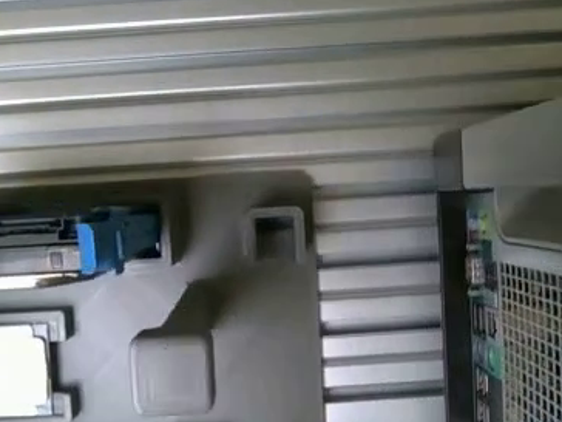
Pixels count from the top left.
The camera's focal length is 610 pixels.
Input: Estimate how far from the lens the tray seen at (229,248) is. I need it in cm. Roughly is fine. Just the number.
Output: 34
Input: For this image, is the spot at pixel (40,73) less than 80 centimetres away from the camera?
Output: Yes
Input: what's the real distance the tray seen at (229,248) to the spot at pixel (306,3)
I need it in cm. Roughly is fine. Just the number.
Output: 15
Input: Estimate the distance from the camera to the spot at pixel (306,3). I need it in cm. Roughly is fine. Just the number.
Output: 35
